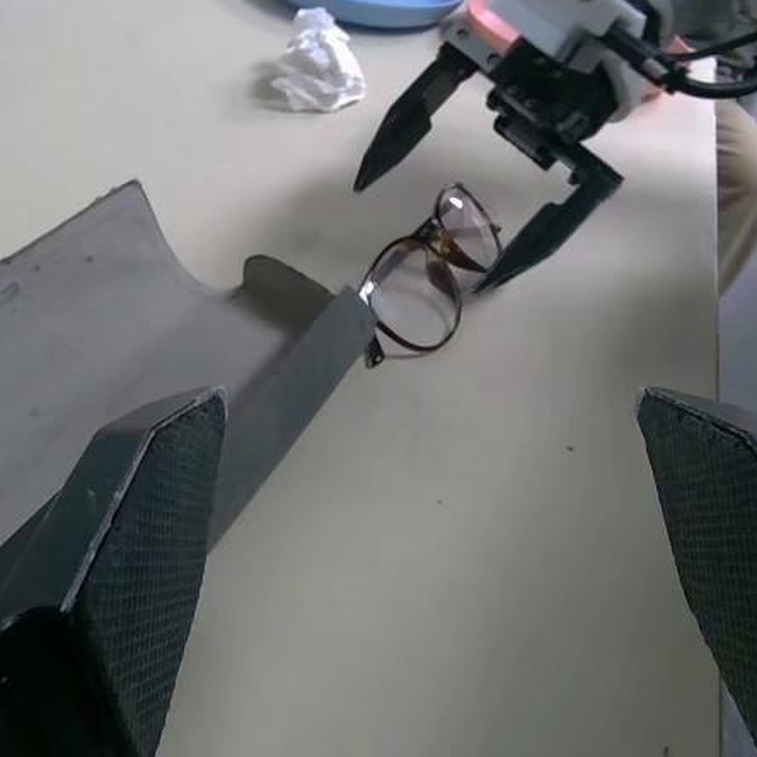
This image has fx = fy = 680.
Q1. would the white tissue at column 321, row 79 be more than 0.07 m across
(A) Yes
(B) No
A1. (B)

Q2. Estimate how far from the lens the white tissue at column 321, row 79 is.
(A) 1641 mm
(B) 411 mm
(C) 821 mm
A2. (B)

